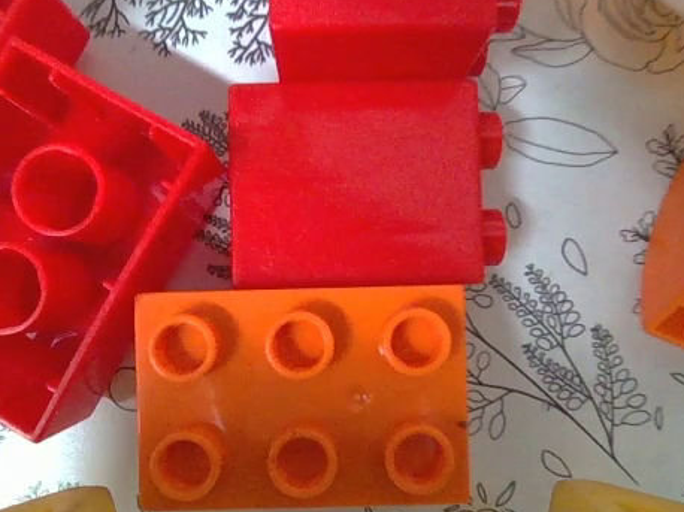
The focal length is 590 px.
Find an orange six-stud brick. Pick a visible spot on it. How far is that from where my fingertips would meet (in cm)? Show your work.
Where the fingertips would meet: at (334, 511), depth ≈ 9.3 cm
Orange six-stud brick: at (299, 394), depth ≈ 8.2 cm
Forward = object depth − fingertip depth = 8.2 − 9.3 = -1.1 cm
Right of the fingertips ≈ -0.5 cm
Down from the fingertips ≈ -2.1 cm
Distance = √(forward² + right² + down²) = √((-1.1)² + (-0.5)² + (-2.1)²) = 2.4 cm
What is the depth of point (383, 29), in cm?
7.4
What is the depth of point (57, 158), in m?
0.082
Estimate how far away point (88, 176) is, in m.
0.086
